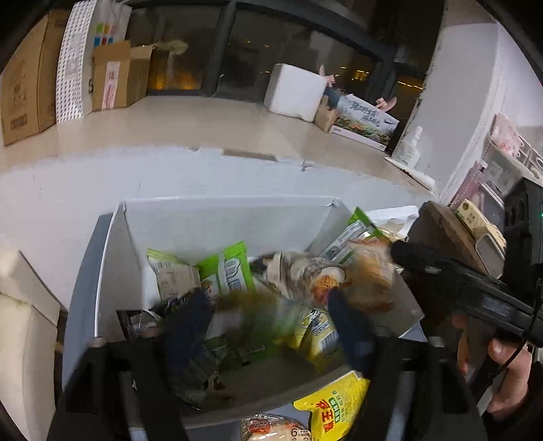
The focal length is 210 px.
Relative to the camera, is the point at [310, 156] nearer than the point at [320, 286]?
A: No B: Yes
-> A
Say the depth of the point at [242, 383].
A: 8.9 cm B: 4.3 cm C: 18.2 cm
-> C
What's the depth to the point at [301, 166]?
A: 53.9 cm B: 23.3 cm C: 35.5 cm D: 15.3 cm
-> C
